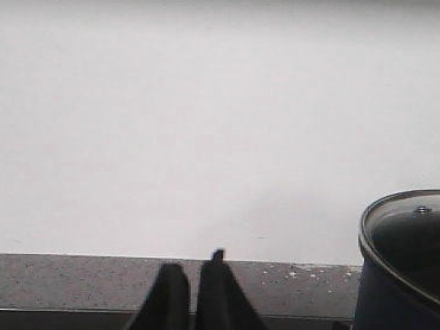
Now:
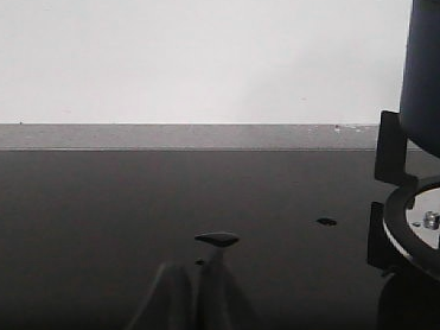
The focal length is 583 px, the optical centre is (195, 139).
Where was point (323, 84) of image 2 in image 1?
[281, 225]
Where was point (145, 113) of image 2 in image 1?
[98, 245]
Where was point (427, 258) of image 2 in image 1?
out of view
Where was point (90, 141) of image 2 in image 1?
[38, 287]
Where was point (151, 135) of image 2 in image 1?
[102, 278]
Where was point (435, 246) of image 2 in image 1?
out of view
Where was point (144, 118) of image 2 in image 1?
[97, 249]
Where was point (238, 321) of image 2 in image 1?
on the gripper
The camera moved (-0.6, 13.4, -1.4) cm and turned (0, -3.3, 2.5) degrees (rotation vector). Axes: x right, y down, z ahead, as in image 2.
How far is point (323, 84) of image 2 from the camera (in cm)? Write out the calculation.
Match in image 1: (281, 225)
Lens distortion: small
Without the rotation = (281, 225) rotated by (0, 3.3, -2.5) degrees = (319, 221)
Parallax in y = 221 - 84 = 137 px
Pixels from centre = 221 - 139 = 82 px
Depth = (focal length · move down - pixels from centre · move ahead) / parallax = (583 · 13.4 - 82 · (-1.4)) / 137 = (7812.2 - (-114.8)) / 137 = 7927 / 137 = 57.9 cm
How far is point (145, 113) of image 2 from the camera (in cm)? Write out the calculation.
Match in image 1: (98, 245)
Lens distortion: small
Without the rotation = (98, 245) rotated by (0, 3.3, -2.5) degrees = (137, 248)
Parallax in y = 248 - 113 = 135 px
Pixels from centre = 248 - 139 = 109 px
Depth = (focal length · move down - pixels from centre · move ahead) / parallax = (583 · 13.4 - 109 · (-1.4)) / 135 = (7812.2 - (-152.6)) / 135 = 7964.8 / 135 = 59.0 cm
